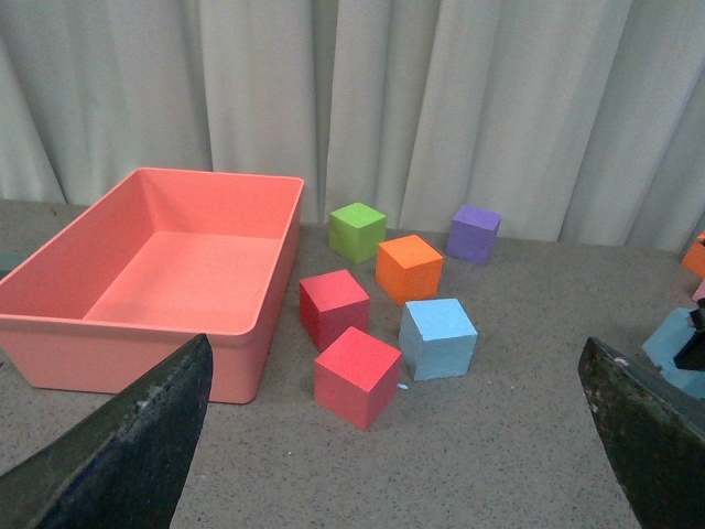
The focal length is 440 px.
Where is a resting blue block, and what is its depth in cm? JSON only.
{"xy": [440, 338], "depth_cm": 42.9}
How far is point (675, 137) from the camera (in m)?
0.633
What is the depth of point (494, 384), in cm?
46.2
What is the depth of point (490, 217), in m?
0.651
